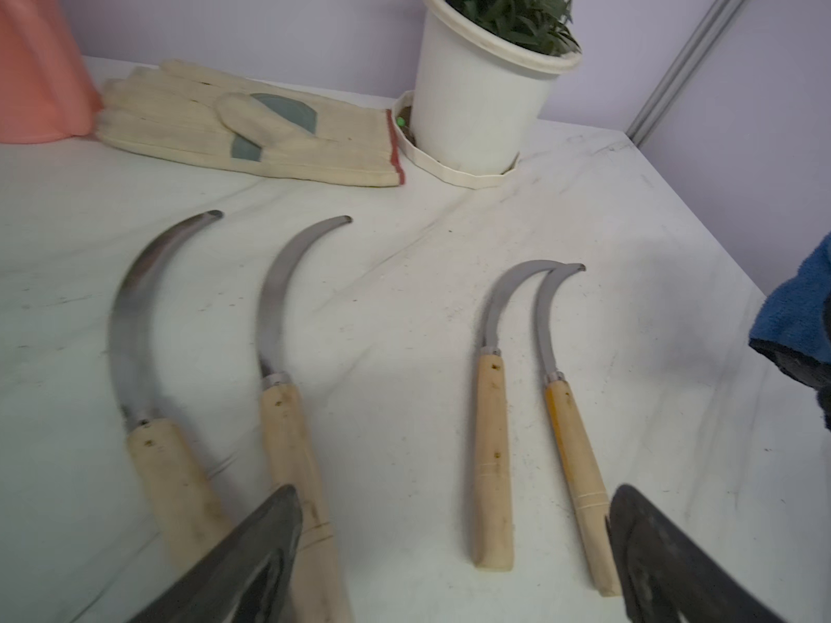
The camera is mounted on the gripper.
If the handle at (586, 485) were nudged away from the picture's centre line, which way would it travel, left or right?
right
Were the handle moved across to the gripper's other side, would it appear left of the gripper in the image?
yes
